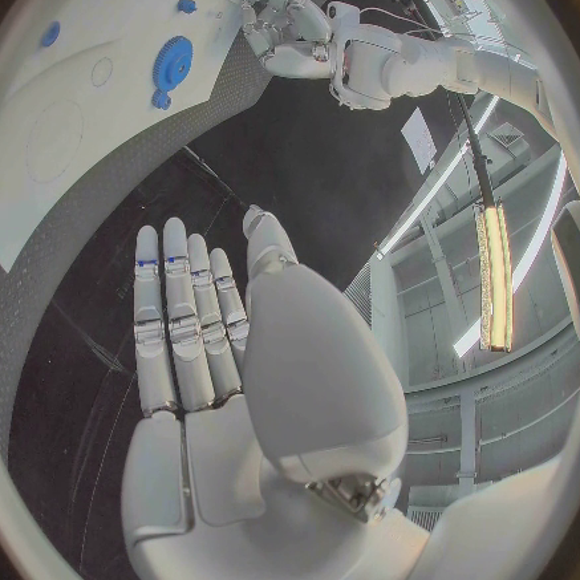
Query: The point at (x=296, y=186) is how far from the camera?
Result: 96.2 centimeters
Query: The point at (x=272, y=120) is how far from the camera?
Result: 76.5 centimeters
Query: The point at (x=134, y=157) is how far from the camera?
Result: 17.2 centimeters
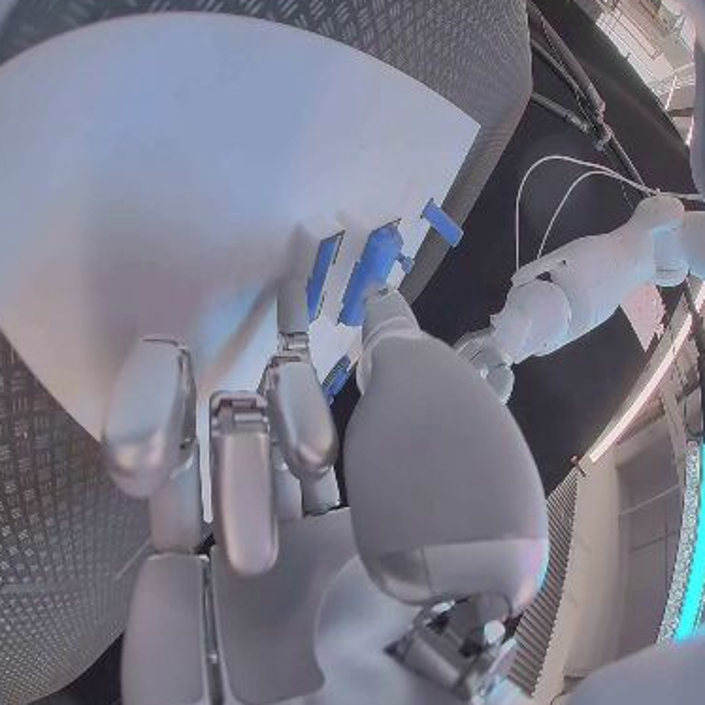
Query: The point at (x=538, y=338) is how far from the camera?
Result: 29.1 centimeters
Query: The point at (x=413, y=129) is how far from the camera?
Result: 13.9 centimeters
Query: The point at (x=242, y=129) is how far from the camera?
Result: 6.1 centimeters
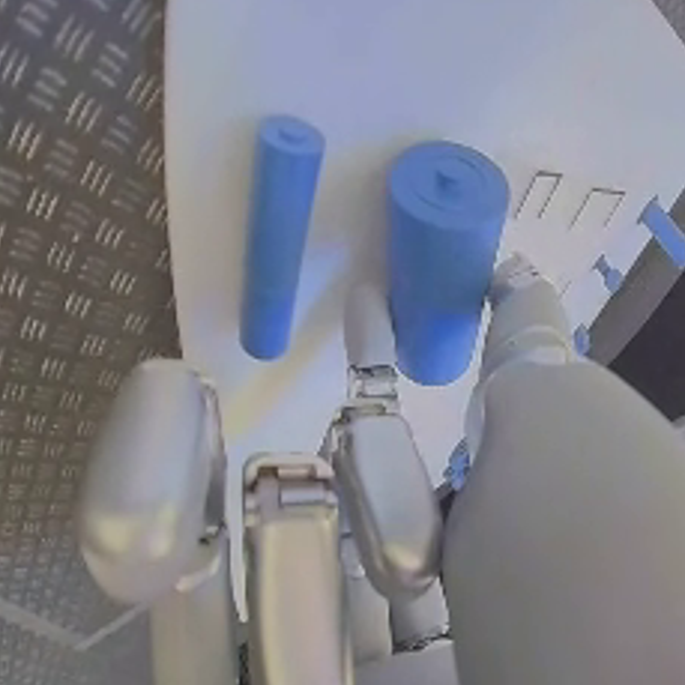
Query: The point at (x=647, y=154) is how far from the camera?
Result: 18.4 centimeters
Query: The point at (x=130, y=216) is how far from the camera?
Result: 8.9 centimeters
Query: The point at (x=653, y=88) is how far from the camera?
Result: 14.6 centimeters
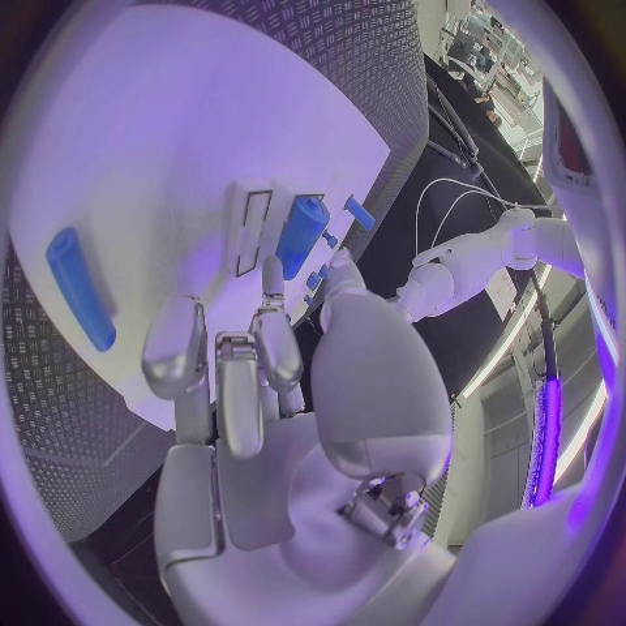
Query: The point at (x=329, y=141) is how far from the camera?
Result: 12.1 centimeters
Query: The point at (x=301, y=312) is how far from the camera?
Result: 44.8 centimeters
Query: The point at (x=215, y=157) is how far from the camera?
Result: 6.6 centimeters
